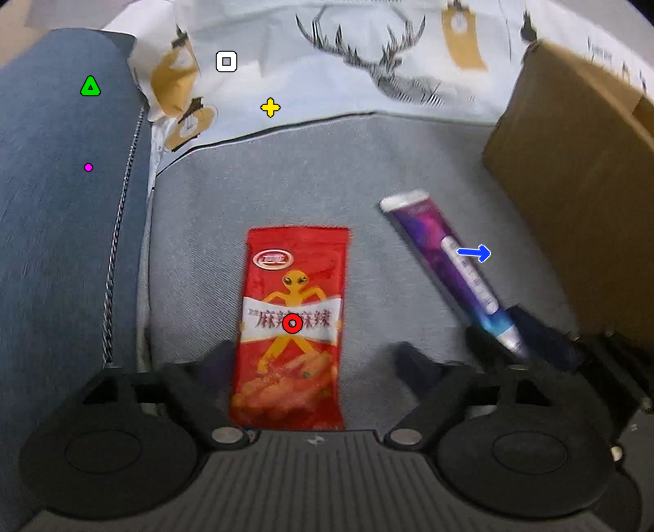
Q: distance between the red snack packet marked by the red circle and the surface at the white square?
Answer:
The estimated distance from the surface at the white square to the red snack packet marked by the red circle is 12.7 inches.
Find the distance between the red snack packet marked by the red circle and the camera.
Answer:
In this image, the depth of the red snack packet marked by the red circle is roughly 6.2 inches.
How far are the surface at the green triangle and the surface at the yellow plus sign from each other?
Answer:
Measured point to point, the surface at the green triangle and the surface at the yellow plus sign are 6.5 inches apart.
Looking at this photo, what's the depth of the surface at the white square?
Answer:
The camera's distance to the surface at the white square comes out to 11.3 inches.
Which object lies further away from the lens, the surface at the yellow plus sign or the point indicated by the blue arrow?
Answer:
Ranking the surface at the yellow plus sign and the point indicated by the blue arrow by depth, the farther comes out as the surface at the yellow plus sign.
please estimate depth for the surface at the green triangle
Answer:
Measured from the camera, the surface at the green triangle is 5.2 inches away.
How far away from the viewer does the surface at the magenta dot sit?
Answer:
The surface at the magenta dot lies at roughly 5.2 inches from the camera.
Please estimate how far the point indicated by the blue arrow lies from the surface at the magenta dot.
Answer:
The straight-line distance between the point indicated by the blue arrow and the surface at the magenta dot is 10.1 inches.
